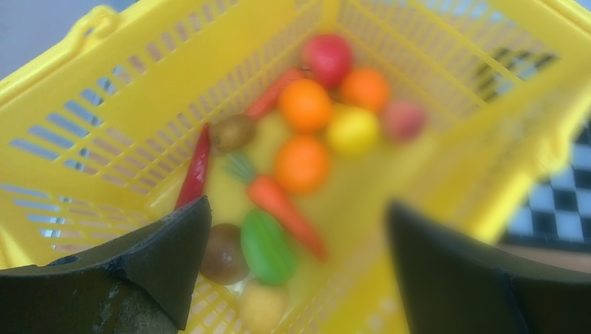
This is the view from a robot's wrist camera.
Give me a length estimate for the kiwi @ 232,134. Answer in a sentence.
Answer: It comes to about 6.5 cm.
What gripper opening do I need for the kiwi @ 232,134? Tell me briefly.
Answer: Just about 4.3 cm.
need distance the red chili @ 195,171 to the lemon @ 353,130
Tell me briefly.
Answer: Looks like 21.9 cm.
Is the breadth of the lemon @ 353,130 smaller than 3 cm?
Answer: no
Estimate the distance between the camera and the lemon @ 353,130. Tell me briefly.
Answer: 40.1 cm or so.
